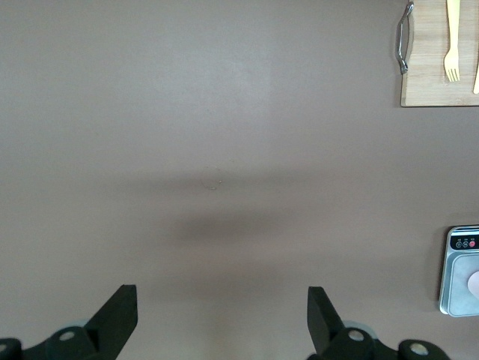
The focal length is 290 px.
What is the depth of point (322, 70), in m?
0.526
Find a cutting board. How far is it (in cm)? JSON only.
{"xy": [441, 60], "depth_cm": 53.0}
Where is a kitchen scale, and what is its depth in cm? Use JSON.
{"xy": [462, 273], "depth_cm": 59.9}
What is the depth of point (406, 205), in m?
0.594
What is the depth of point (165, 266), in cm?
58.5
